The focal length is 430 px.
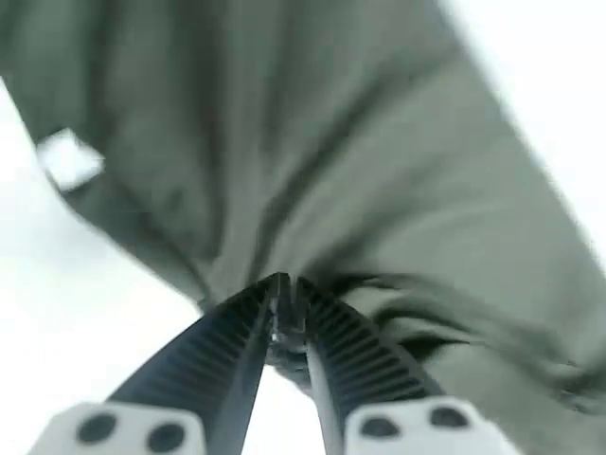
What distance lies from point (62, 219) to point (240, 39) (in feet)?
0.352

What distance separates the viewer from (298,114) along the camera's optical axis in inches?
6.95

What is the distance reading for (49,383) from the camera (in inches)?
8.00

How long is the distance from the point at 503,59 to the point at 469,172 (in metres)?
0.047

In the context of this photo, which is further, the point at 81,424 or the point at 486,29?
the point at 486,29

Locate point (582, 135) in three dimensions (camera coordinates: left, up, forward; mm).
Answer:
(-121, 37, 183)

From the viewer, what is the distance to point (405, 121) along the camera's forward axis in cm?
17.8

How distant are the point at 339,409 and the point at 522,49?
0.537 ft

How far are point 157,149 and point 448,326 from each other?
0.149m

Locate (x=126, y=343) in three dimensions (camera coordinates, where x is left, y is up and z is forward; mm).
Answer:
(79, -57, 200)

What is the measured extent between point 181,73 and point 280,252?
0.275 feet

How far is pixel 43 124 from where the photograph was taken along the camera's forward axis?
0.175 metres

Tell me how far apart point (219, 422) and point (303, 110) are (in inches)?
5.08

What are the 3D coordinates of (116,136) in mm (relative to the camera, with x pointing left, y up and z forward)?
(73, 34, 175)

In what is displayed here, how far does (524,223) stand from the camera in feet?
0.617

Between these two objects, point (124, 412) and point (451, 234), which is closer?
point (124, 412)

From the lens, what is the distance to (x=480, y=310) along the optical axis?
7.65 inches

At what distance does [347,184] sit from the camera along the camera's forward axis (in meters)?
0.182

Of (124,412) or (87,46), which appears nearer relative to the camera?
(124,412)

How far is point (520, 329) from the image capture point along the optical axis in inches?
7.73

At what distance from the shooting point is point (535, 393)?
204 mm
